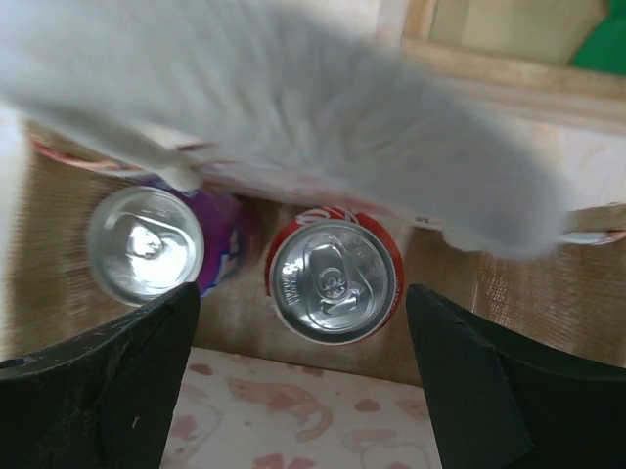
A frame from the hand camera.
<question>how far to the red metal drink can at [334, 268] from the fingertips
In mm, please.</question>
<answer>20</answer>
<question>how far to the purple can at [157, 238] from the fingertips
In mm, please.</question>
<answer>71</answer>
